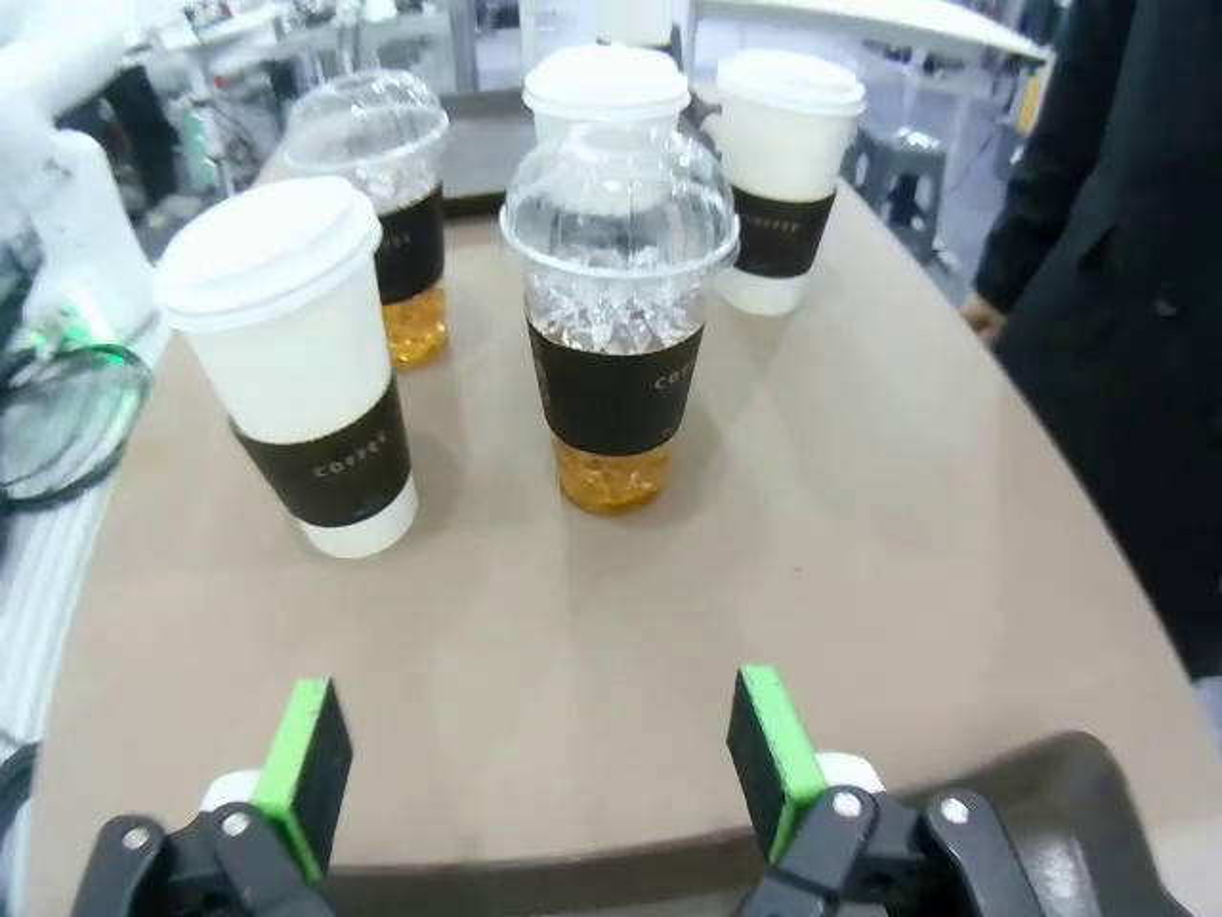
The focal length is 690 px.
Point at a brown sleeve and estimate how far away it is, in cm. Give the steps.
Position in the image: (615, 392)
Edges: (540, 387), (689, 394)
Span in pixels = √((689 − 540)² + (394 − 387)²) = 149 px
Physical span ≈ 6.3 cm
Depth = focal length × physical span / span in pixels = 690 × 6.3 / 149 = 29.2 cm
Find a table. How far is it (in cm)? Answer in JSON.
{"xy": [860, 537], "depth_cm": 33.5}
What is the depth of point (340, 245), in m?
0.213
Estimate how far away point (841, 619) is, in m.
0.304
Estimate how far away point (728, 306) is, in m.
0.466
